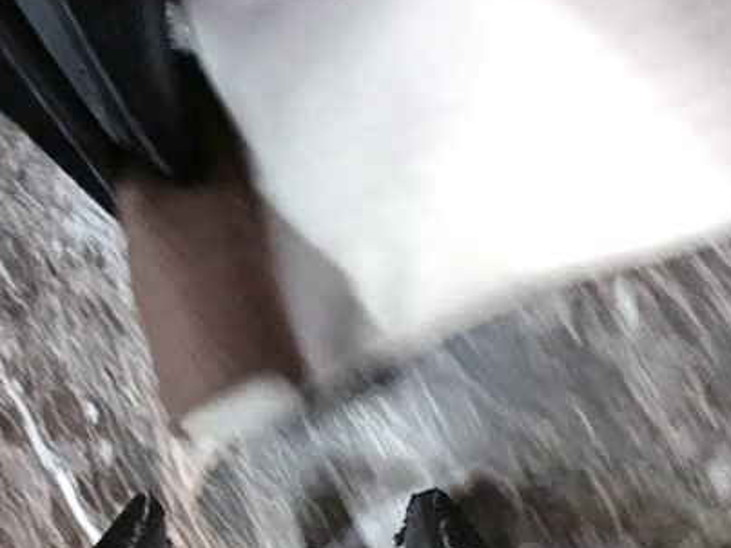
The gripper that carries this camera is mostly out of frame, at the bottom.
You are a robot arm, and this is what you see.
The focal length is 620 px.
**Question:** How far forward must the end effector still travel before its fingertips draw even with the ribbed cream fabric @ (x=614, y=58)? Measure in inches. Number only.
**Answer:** 1.3

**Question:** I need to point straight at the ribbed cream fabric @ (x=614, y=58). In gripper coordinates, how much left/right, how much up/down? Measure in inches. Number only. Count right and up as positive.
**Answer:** (2.1, 2.8)

